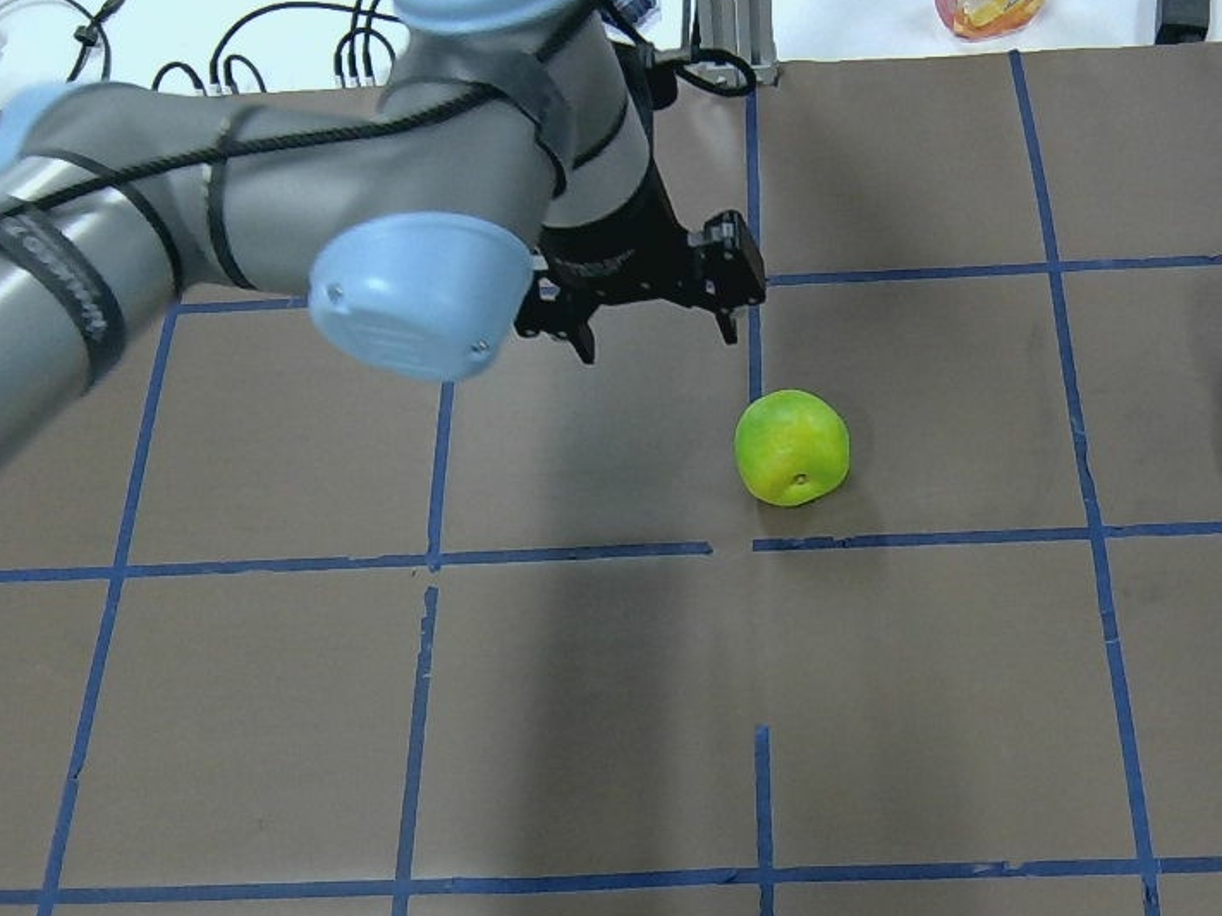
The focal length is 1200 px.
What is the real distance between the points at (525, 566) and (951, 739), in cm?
33.3
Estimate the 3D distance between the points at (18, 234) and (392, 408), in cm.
54.4
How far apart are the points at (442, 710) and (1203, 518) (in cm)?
56.4
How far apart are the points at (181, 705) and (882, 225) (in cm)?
65.8
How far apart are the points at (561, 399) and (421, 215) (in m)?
0.507
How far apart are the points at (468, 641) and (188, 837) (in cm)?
22.7
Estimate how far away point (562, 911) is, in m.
0.781
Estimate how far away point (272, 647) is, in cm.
87.1
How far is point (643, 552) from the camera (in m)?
0.886
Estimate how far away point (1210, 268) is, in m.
0.959
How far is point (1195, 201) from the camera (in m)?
0.990
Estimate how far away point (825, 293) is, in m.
0.977
